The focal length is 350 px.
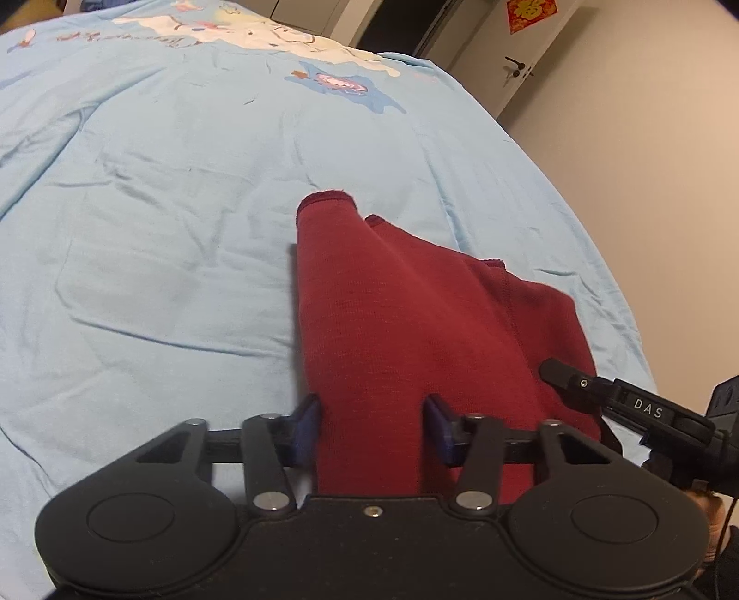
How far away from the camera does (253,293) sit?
0.215m

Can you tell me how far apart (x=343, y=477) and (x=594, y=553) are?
0.344 feet

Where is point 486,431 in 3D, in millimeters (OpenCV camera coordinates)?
(32, 32, 91)

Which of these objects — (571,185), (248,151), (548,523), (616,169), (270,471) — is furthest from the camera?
(571,185)

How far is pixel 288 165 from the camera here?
323mm

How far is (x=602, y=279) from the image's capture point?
1.793 ft

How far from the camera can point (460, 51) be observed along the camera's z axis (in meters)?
2.159

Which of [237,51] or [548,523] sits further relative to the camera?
[237,51]

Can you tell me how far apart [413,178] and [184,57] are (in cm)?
50.1

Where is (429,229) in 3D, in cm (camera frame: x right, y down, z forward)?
(6.0, -9.8, 36.5)

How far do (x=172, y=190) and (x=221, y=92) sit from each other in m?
0.264

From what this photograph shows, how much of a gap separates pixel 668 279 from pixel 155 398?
1.663 meters

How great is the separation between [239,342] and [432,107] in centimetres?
82.1

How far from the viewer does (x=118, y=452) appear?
0.390ft

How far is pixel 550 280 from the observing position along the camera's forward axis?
1.420 feet

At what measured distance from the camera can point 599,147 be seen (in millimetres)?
1436

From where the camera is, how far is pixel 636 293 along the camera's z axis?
1.224 m

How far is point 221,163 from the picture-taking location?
0.911 ft

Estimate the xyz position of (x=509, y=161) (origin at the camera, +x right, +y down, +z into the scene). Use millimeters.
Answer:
(308, -359, 687)

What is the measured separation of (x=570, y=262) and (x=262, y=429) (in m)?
0.561

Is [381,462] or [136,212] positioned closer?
[381,462]

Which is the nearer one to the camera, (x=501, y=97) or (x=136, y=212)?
(x=136, y=212)

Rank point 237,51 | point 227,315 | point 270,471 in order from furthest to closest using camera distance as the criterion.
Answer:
point 237,51
point 227,315
point 270,471
